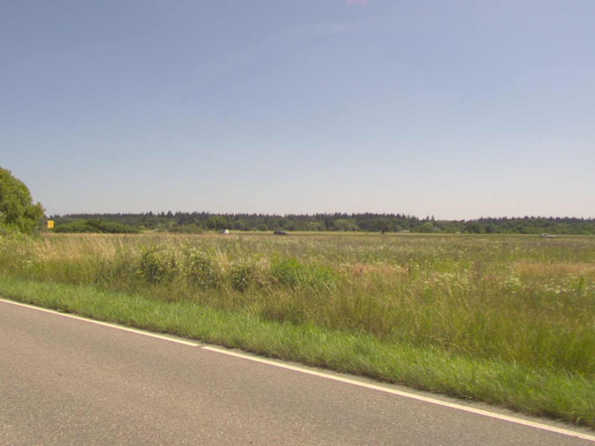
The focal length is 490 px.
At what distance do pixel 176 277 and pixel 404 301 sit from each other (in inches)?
193

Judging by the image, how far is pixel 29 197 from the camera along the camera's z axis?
34.4 metres

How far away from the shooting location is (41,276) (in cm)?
1286

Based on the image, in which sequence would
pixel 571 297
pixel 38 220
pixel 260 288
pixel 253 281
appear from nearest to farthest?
1. pixel 253 281
2. pixel 260 288
3. pixel 571 297
4. pixel 38 220

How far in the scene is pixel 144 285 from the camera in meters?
10.9

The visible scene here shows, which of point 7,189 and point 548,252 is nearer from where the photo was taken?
point 7,189

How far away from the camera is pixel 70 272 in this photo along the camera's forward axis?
12245mm

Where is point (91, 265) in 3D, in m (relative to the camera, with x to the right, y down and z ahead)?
(-5.51, 1.12, 12.51)

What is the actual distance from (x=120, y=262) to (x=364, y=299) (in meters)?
6.00

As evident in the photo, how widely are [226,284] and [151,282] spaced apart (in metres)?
2.67

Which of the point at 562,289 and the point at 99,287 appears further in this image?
the point at 562,289

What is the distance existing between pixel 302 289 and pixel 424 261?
69.9ft

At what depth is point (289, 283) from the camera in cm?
1011

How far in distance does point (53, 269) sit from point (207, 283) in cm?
591

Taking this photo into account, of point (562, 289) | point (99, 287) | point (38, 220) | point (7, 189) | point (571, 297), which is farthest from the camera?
point (38, 220)

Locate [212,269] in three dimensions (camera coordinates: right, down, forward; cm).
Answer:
(-214, 113, 1212)

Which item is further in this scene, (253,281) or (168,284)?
(168,284)

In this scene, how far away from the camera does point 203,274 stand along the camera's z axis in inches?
413

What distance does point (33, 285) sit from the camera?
1140 cm

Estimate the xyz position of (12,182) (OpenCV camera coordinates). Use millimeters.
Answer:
(-20808, -2906, 33317)

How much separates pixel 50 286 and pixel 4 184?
75.4 feet

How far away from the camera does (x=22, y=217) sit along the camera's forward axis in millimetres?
32660

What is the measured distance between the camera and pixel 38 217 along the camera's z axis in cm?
3380
